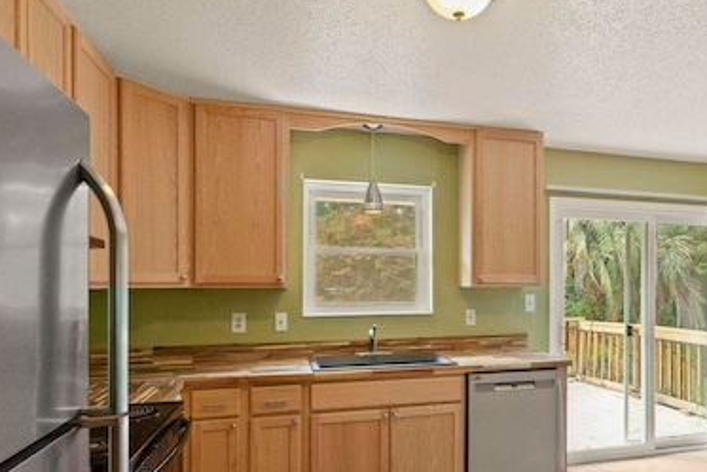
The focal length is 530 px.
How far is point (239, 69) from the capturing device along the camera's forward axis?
9.39 ft

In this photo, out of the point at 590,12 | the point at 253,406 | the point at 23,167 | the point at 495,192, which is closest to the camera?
the point at 23,167

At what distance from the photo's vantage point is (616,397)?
4021mm

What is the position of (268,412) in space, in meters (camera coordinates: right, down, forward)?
(-0.45, 0.98, 3.00)

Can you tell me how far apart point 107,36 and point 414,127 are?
5.75 feet

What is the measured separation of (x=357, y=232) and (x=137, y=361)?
1.56m

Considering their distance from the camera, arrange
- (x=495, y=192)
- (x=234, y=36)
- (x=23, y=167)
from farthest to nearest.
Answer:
(x=495, y=192)
(x=234, y=36)
(x=23, y=167)

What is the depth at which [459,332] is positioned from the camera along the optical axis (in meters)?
3.76

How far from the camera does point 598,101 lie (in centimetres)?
295

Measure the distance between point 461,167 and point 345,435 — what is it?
1982mm

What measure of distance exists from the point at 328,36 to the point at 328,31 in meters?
0.05

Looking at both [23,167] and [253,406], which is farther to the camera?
[253,406]

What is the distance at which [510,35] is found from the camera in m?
2.25

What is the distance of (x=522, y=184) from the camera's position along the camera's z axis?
3.61 meters

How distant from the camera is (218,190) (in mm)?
3321

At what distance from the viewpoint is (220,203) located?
10.9 feet

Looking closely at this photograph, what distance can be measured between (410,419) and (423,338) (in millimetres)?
747

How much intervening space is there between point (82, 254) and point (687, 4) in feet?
7.01

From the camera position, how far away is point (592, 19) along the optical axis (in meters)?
2.06

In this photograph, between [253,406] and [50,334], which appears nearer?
[50,334]

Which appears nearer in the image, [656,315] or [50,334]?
[50,334]

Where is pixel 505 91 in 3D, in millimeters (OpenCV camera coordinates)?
(861, -799, 2920)

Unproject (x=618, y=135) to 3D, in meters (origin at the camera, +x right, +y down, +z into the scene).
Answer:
(1.90, -0.72, 3.57)
